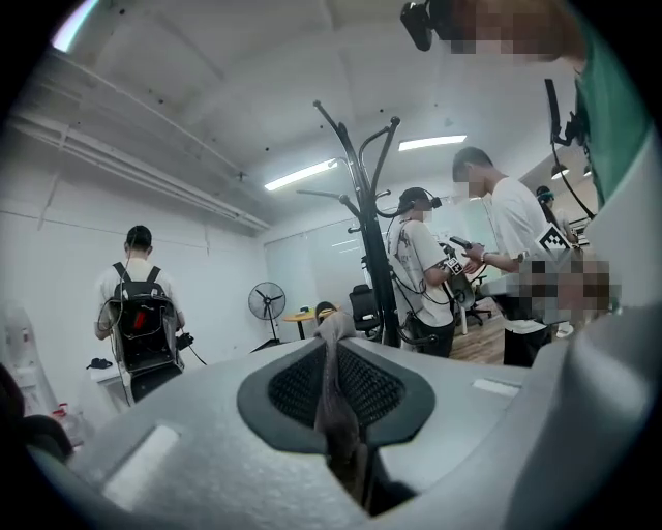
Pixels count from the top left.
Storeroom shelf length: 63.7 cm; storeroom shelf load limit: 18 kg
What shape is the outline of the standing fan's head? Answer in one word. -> Round
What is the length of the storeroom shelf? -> 63.7 cm
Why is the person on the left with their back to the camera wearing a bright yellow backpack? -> The backpack that person is wearing is black, not yellow.
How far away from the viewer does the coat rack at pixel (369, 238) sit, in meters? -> 0.41 metres
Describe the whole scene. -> This is a wide-angle view of a white room with long ceiling lights, where several people are standing, some wearing gear on their heads or backs. A dark rack with branching arms stands near the middle, with a fan and an office chair behind it. Pale gripper parts fill the bottom of the view, with a dark textured piece in the centre.
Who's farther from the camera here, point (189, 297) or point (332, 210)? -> point (332, 210)
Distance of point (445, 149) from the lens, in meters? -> 2.82 metres
